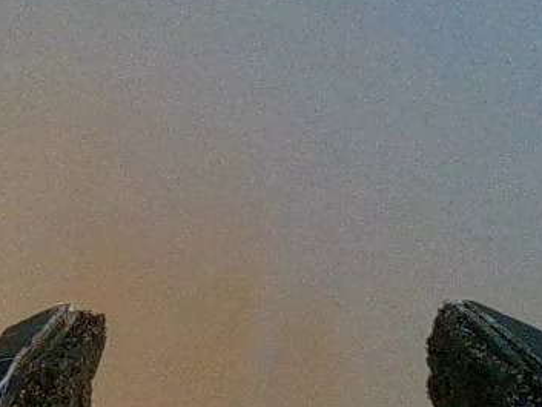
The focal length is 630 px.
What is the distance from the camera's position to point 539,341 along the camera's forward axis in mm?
90

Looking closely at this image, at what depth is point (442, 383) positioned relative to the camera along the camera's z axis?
10.5 centimetres

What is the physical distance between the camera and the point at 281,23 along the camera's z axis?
17.7 centimetres

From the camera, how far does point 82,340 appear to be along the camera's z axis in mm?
100
